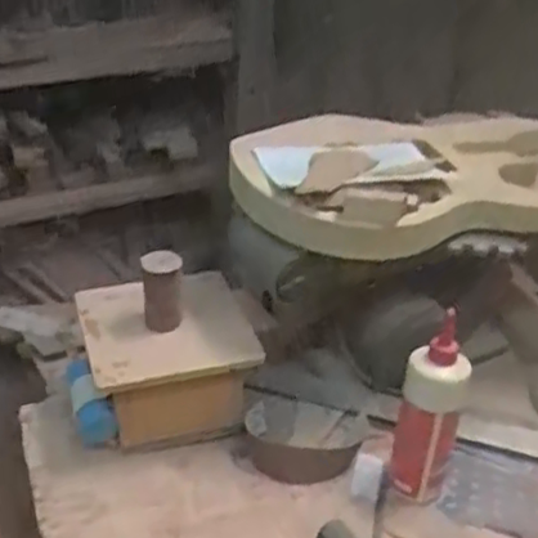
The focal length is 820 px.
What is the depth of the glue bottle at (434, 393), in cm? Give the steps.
Opposite edges: (452, 307), (415, 503)
True span ≈ 22.7 cm
Span in pixels = sqrt((452 - 415)^2 + (503 - 307)^2) = 199 px
Depth = focal length * true span / span in pixels = 820 * 22.7 / 199 = 93.5 cm
